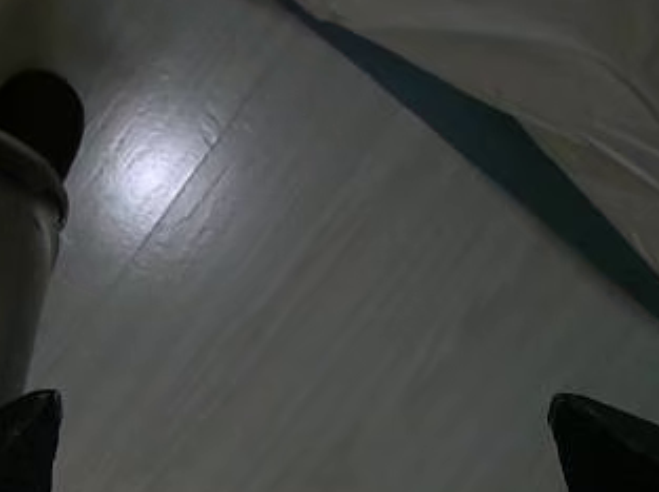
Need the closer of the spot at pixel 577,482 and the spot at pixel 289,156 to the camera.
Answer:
The spot at pixel 577,482
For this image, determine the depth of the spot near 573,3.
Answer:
~10.0 inches
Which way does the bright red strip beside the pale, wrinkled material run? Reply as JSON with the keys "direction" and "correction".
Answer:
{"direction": "diagonally, from the upper middle down to the right edge", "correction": "the strip is dark teal, not bright red"}
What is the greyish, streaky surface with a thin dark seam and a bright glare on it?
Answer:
A wood-look floor
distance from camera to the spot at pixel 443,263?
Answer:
~26.1 inches
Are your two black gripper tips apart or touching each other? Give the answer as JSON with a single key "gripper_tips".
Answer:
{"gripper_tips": "apart"}
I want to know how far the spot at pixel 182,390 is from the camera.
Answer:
~25.2 inches
